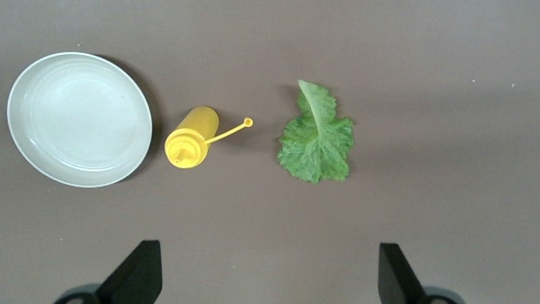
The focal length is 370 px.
(1) Tell me the sideways offset of the lettuce leaf at [316, 139] relative to the end effector.
Solution: 1.6 inches right
(2) how far till the fingertips are even with the yellow squeeze bottle at [187, 143]
Solution: roughly 9.8 inches
(3) The yellow squeeze bottle at [187, 143] - right of the hand or not?
Solution: no
